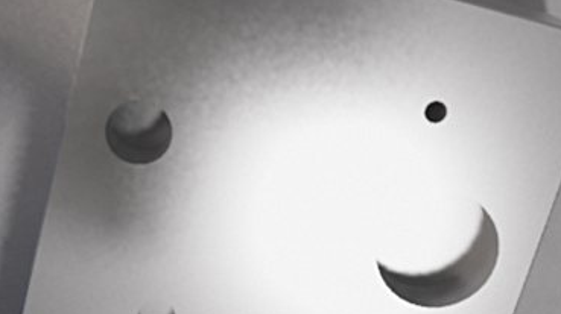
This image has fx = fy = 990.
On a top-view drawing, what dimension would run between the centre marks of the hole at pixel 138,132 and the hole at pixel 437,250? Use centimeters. 5.5
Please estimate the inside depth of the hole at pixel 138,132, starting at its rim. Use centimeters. 0.9
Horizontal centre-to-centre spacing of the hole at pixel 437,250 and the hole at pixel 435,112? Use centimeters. 2.5
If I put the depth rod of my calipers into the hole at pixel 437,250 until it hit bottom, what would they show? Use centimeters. 1.0
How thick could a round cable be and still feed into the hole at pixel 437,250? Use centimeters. 2.2
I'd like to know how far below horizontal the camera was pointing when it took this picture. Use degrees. 74
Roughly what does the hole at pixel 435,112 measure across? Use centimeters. 0.4
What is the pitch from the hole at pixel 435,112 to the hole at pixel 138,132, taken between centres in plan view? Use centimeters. 4.9
